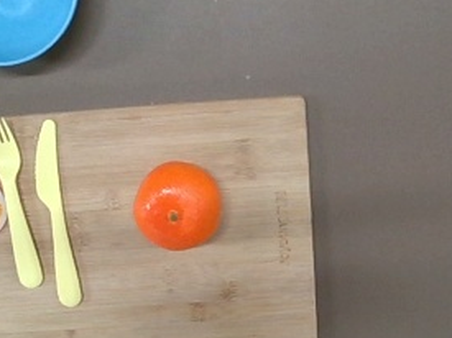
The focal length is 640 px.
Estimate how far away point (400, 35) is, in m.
0.56
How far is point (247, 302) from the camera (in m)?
0.59
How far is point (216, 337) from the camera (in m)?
0.60
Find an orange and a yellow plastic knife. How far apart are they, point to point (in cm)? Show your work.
Orange: pixel (176, 200), depth ≈ 52.2 cm
Yellow plastic knife: pixel (50, 181), depth ≈ 57.2 cm
Gap in the image plane ≈ 12.0 cm
Depth gap = 57.2 − 52.2 = 5.0 cm
Straight-line distance = √(gap in the image plane² + depth gap²) = √(12.0² + 5.0²) = 13.0 cm
